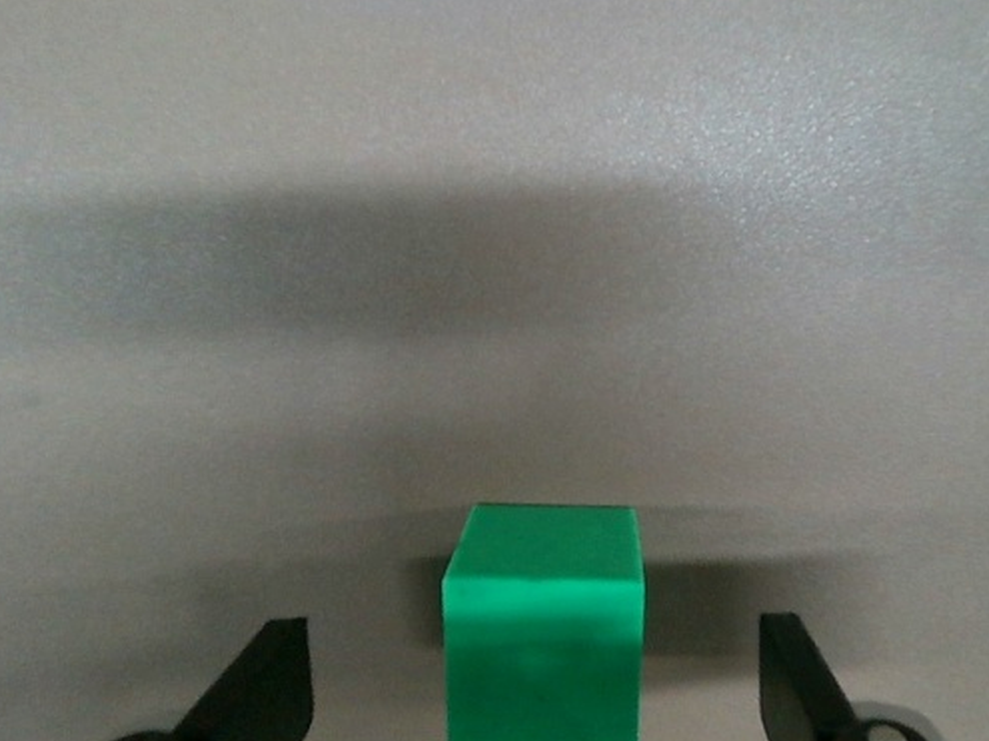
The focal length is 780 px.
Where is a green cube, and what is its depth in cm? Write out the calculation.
Pixel: (546, 656)
Endpoints: (443, 629), (645, 634)
Size in the image = √((645 − 443)² + (634 − 629)²) = 202 px
Actual size ≈ 3.5 cm
Depth = focal length × actual size ÷ size in the image = 780 × 3.5 ÷ 202 = 13.5 cm
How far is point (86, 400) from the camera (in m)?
0.161
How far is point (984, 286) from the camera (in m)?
0.154
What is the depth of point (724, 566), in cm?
16.6
